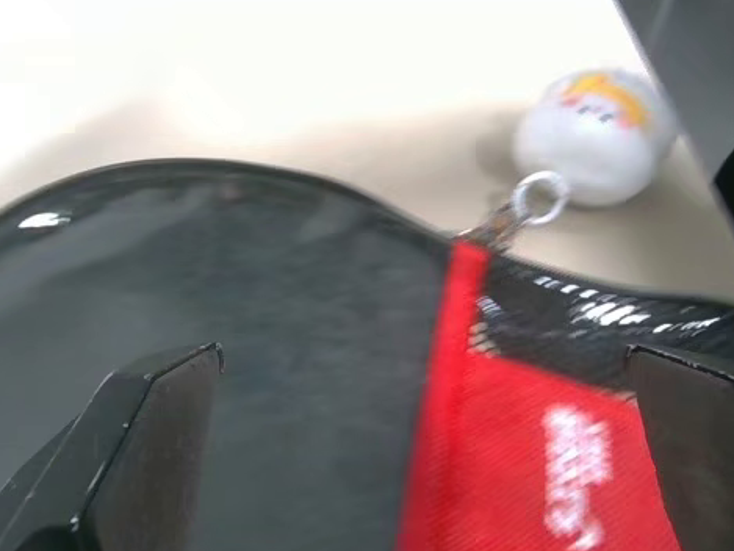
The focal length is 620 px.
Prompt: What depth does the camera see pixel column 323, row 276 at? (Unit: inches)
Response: Estimated at 8.7 in.

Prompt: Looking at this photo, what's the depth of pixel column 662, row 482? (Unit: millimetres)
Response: Maybe 89 mm.

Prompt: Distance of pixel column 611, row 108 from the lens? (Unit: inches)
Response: 10.0 in or so.

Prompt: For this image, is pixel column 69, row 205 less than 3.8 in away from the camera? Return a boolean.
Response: false

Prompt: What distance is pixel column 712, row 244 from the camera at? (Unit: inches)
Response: Estimated at 10.7 in.

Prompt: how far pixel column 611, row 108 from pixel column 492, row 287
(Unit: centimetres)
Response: approx 10.2 cm

